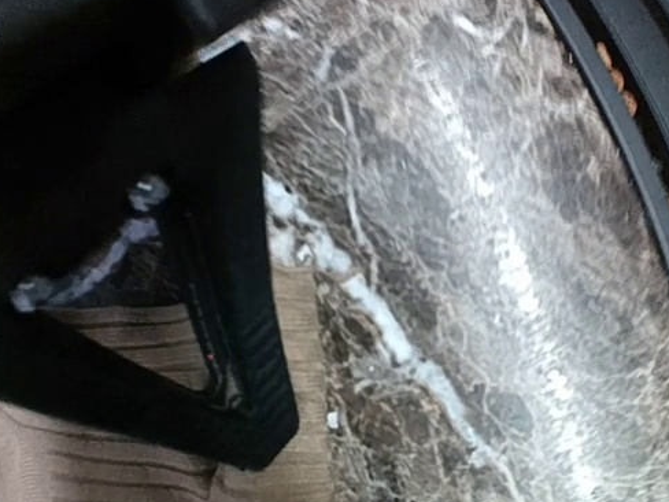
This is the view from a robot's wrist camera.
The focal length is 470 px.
Query: Is the point at (x=246, y=424) at a shallower depth than the point at (x=438, y=37)?
1: No 2: Yes
Result: 2
Query: Farther one, the point at (x=623, y=172) or the point at (x=240, y=258)?
1: the point at (x=240, y=258) 2: the point at (x=623, y=172)
Result: 2
Query: Camera-to-point at (x=19, y=419) range?
1: 10.8 centimeters 2: 6.2 centimeters 3: 3.5 centimeters
Result: 1
Query: What is the depth value of the point at (x=581, y=434)?
1: 5.3 centimeters 2: 10.4 centimeters
Result: 2
Query: Please estimate how far the point at (x=240, y=258) lies from the point at (x=623, y=172).
1: 10.4 centimeters 2: 36.0 centimeters 3: 19.3 centimeters 4: 5.6 centimeters
Result: 1
